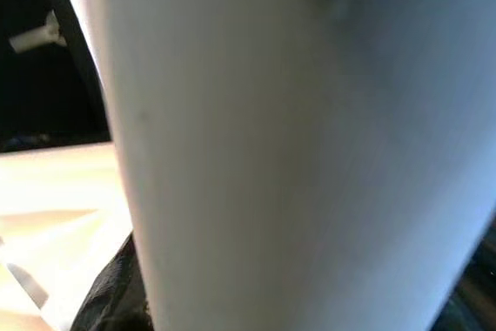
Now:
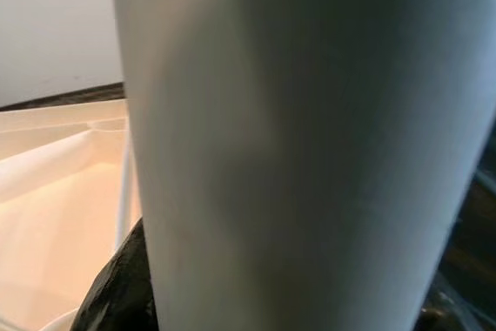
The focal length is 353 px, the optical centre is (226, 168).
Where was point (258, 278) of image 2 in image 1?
out of view
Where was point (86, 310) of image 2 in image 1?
on the gripper
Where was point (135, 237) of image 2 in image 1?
on the gripper
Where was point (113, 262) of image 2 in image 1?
on the gripper
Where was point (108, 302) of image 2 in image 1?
on the gripper
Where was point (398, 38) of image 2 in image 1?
out of view
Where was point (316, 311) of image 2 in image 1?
out of view
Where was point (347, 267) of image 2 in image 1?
out of view
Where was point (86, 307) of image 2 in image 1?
on the gripper
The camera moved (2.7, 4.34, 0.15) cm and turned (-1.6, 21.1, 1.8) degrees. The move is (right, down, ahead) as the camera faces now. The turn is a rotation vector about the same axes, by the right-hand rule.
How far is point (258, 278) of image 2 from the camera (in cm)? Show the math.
Match in image 1: out of view, so can't triangulate
Estimated depth ~ 5.4 cm
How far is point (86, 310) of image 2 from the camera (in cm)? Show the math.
Match in image 1: it moves with the camera, so can't triangulate
Estimated depth ~ 6.0 cm
